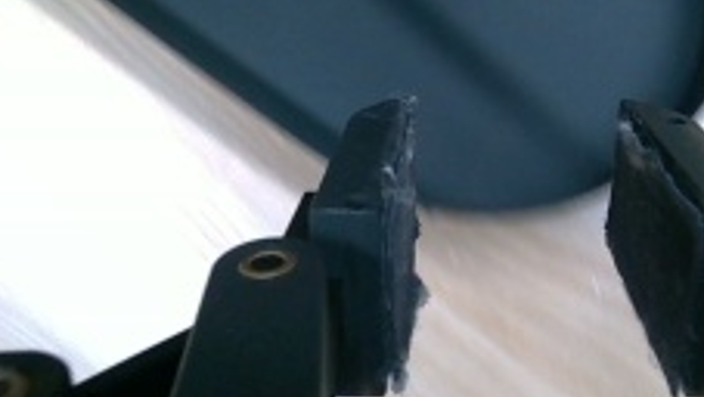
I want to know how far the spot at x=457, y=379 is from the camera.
approx. 20.9 centimetres
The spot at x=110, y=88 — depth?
approx. 22.5 centimetres
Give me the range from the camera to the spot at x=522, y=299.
approx. 20.8 centimetres
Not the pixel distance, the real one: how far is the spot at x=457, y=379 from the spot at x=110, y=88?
approx. 14.2 centimetres
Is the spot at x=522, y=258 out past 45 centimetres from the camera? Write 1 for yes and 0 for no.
0
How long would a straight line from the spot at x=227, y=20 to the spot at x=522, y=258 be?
approx. 12.1 centimetres
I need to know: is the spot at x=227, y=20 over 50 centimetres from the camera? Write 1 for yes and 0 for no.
0
